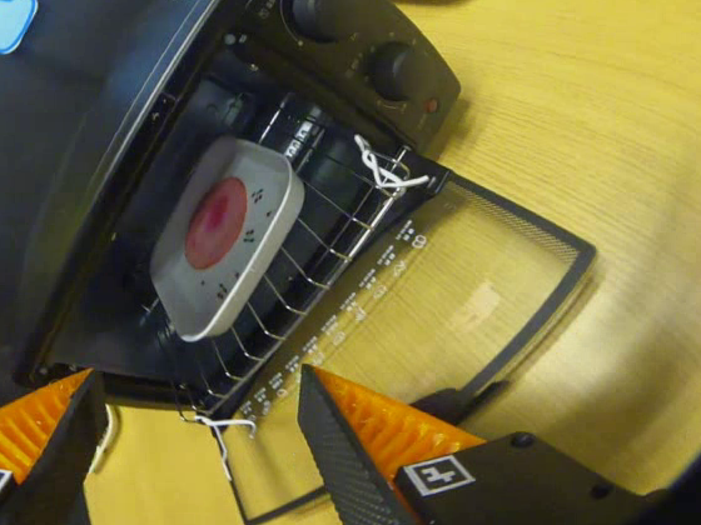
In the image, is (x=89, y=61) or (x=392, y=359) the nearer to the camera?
(x=392, y=359)

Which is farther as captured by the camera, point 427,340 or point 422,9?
point 422,9

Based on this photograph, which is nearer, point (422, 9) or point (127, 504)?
point (422, 9)

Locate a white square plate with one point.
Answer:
(230,238)

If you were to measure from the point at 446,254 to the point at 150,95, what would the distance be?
194 millimetres

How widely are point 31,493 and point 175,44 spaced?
197 mm

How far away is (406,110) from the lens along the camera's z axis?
233 mm

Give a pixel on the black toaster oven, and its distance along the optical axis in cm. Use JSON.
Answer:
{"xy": [195, 76], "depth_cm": 15.4}

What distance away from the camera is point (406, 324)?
25.6cm

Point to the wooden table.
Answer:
[634, 129]

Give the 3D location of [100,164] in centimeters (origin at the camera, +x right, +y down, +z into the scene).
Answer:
(-11.4, -5.2, 15.9)

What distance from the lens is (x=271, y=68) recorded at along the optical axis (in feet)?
0.578

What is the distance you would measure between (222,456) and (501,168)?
13.13 inches

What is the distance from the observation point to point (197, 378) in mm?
277

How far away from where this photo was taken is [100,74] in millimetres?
472

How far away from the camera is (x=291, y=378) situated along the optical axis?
0.967 ft

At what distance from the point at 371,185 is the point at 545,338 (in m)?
0.144

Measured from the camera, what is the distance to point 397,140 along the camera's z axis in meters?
0.249

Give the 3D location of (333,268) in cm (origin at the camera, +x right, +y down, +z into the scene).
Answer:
(-1.0, 0.4, 25.0)

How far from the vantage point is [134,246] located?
0.368m

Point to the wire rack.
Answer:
[314, 279]
